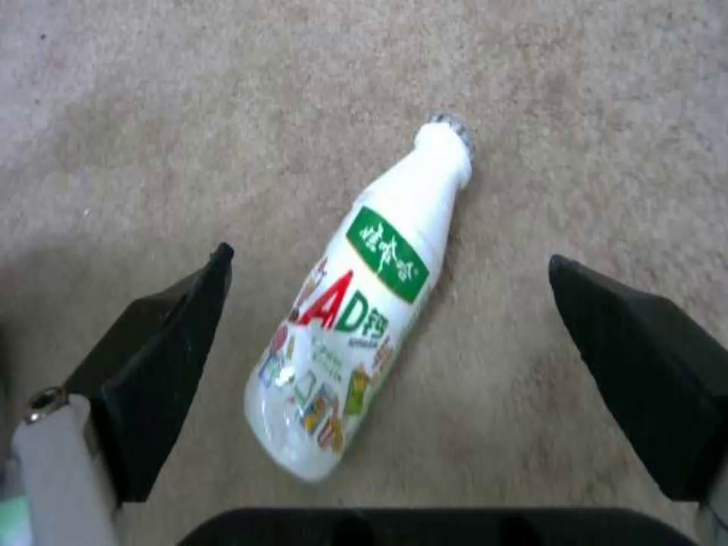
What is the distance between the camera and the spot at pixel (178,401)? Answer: Roughly 90 mm.
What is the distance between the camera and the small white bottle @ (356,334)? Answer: Roughly 160 mm.
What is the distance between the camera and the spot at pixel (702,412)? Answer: Roughly 71 mm.
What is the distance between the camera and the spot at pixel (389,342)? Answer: Roughly 167 mm.
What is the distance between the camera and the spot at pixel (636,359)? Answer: Roughly 86 mm.
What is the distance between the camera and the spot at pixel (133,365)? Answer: Roughly 74 mm.
